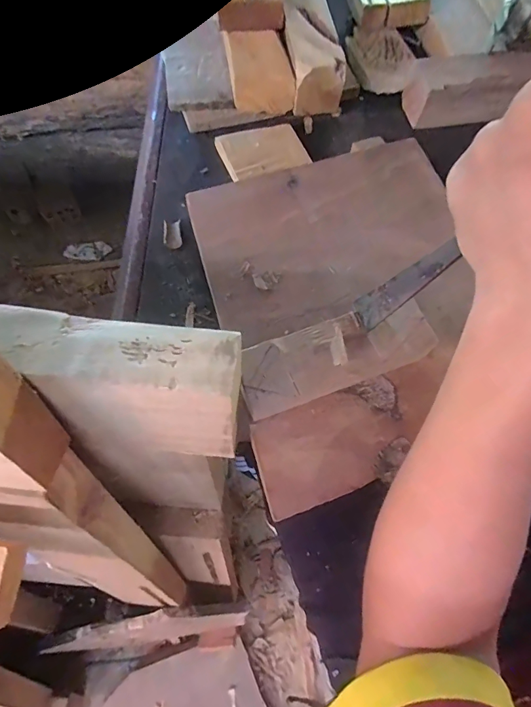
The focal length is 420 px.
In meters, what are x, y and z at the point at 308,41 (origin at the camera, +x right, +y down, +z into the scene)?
(0.037, -0.270, 0.358)

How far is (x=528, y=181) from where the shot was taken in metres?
0.149

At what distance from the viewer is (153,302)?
0.333 metres

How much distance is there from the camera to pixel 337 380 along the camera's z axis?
26.1 centimetres

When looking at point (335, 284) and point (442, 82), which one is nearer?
point (335, 284)

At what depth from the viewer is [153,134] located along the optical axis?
0.394 m

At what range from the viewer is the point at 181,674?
77.7 centimetres

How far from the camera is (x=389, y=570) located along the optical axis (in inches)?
9.09

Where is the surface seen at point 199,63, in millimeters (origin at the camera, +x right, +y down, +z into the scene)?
(-62, -275, 393)

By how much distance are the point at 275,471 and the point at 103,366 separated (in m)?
0.130

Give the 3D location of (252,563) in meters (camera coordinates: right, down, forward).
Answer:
(-0.028, 0.445, 0.879)

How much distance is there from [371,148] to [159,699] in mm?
958

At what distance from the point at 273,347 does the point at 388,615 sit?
0.544 feet

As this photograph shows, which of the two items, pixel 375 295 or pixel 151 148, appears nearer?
pixel 375 295

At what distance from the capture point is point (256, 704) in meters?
0.802

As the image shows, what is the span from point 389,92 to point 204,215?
23.6 centimetres

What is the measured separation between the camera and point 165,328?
0.702 feet

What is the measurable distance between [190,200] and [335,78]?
6.60 inches

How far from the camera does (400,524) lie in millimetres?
223

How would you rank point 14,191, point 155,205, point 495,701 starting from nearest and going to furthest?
1. point 495,701
2. point 155,205
3. point 14,191

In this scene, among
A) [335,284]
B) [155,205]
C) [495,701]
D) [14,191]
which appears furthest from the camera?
[14,191]

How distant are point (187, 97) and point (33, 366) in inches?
11.86

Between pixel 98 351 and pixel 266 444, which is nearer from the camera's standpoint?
pixel 98 351
